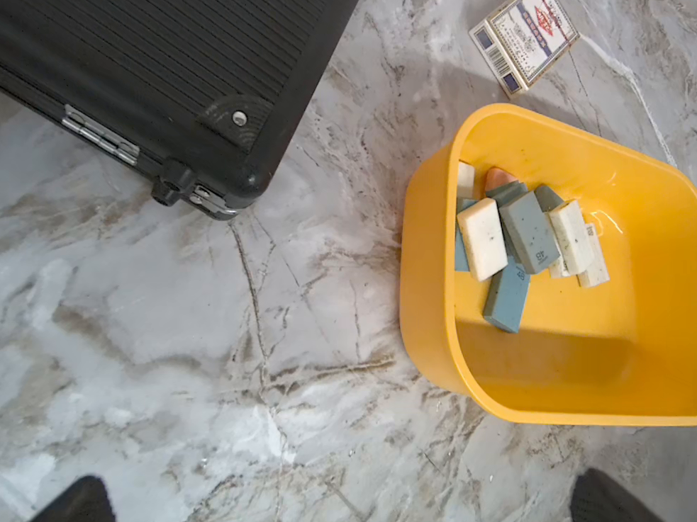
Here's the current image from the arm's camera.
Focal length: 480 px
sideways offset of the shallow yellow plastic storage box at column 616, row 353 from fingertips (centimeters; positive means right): +21.1
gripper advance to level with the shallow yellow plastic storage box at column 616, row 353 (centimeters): 22.4
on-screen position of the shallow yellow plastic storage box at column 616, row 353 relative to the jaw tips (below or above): above
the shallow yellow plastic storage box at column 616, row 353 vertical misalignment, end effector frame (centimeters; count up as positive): -15.9
